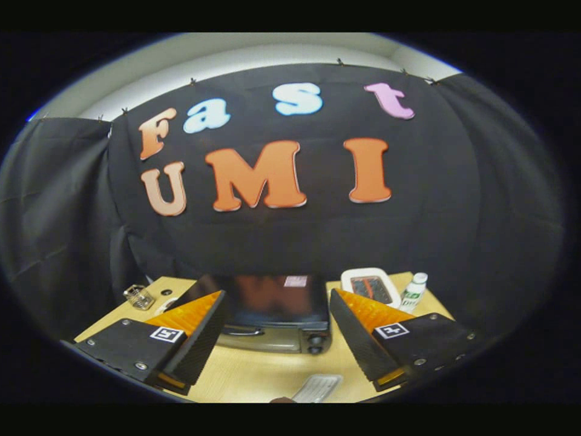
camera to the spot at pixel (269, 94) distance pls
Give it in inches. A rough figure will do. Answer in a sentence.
From the lens, the spot at pixel (269, 94) is about 25 in away.
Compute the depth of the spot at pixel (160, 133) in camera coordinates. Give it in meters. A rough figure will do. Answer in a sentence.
Looking through the camera, the spot at pixel (160, 133) is about 0.71 m away.
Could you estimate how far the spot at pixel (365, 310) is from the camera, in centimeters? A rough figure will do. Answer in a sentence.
The spot at pixel (365, 310) has a depth from the camera of 10 cm.
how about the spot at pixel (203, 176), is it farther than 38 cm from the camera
yes
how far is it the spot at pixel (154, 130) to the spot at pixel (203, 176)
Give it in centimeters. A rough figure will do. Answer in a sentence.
The spot at pixel (154, 130) and the spot at pixel (203, 176) are 44 cm apart.
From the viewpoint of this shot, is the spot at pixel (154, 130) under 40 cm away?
no
